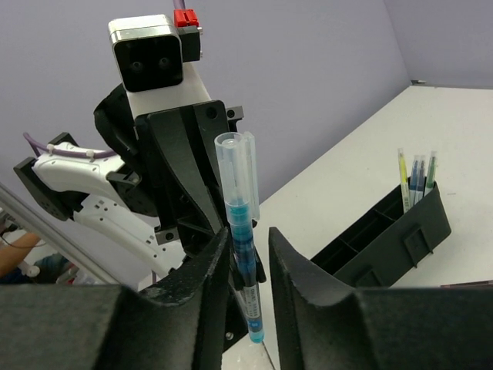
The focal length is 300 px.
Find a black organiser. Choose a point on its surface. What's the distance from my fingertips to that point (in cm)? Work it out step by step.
Where the fingertips would meet: pixel (249, 226), depth ≈ 14.9 cm
Black organiser: pixel (386, 243), depth ≈ 41.7 cm
Ahead = object depth - fingertip depth = 41.7 - 14.9 = 26.8 cm
Right of the fingertips ≈ 18.6 cm
Down from the fingertips ≈ 5.6 cm
Distance = √(ahead² + right² + down²) = √(26.8² + 18.6² + 5.6²) = 33.1 cm
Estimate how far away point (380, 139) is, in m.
0.747
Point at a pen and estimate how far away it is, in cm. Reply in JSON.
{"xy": [235, 148], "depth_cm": 12.8}
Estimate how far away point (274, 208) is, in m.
0.786
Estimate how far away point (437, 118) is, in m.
0.688
